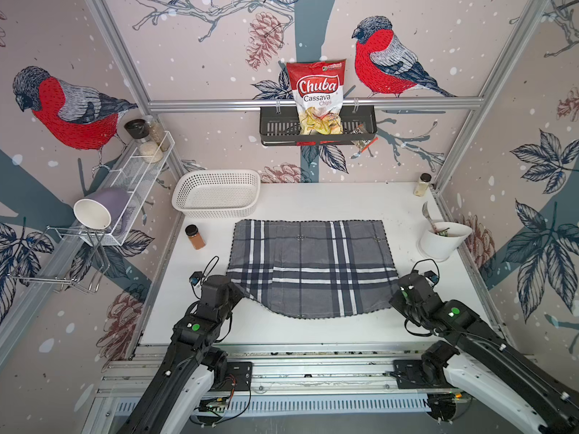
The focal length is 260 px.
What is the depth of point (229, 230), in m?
1.08
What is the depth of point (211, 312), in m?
0.61
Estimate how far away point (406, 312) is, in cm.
69.6
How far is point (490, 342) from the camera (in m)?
0.51
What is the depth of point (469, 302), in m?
0.89
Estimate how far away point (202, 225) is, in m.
1.10
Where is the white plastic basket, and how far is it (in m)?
(199, 193), 1.221 m
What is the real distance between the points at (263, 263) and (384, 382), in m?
0.53
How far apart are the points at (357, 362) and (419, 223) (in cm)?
58.7
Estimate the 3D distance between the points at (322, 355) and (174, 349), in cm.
45.7
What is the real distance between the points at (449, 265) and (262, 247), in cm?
70.5
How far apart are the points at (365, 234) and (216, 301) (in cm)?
65.2
